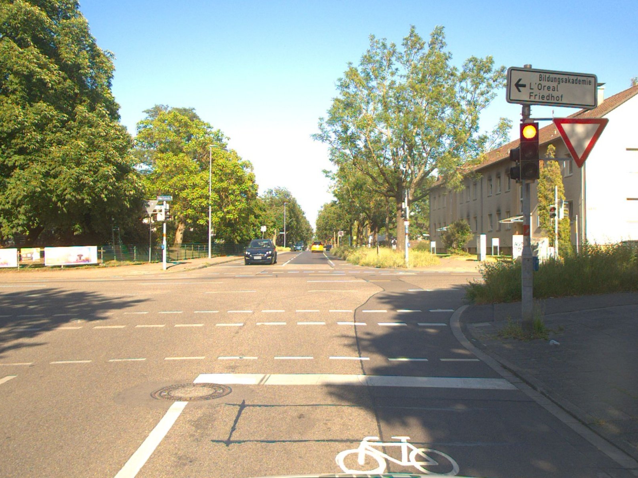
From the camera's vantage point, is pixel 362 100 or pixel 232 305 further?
pixel 362 100

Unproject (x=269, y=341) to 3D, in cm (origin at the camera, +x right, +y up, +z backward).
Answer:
(-71, -143, -941)

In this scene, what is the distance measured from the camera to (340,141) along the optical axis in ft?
131

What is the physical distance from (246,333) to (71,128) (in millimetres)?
25805

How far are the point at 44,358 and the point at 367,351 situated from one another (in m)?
4.23

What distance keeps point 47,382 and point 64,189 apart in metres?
23.4

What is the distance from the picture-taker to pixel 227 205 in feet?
177

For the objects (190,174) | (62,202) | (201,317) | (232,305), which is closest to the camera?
(201,317)

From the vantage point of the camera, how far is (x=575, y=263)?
1457 cm

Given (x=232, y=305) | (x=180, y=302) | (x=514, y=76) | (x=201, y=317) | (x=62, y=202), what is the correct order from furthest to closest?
1. (x=62, y=202)
2. (x=180, y=302)
3. (x=232, y=305)
4. (x=201, y=317)
5. (x=514, y=76)

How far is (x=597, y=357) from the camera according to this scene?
7721mm

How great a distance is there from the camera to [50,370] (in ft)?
25.3

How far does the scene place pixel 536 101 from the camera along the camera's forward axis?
9.60 m

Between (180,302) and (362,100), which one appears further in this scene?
(362,100)

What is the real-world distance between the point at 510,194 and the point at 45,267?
3265cm

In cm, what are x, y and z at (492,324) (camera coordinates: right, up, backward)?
(297, -140, -1096)

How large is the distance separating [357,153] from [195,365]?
103 feet

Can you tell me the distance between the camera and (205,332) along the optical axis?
10403mm

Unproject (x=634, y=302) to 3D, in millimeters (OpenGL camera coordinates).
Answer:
(5750, -1117, -11608)

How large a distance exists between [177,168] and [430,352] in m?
48.1

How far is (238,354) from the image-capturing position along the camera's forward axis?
8.37 m

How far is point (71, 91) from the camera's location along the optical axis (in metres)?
34.9

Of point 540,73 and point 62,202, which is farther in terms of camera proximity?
point 62,202
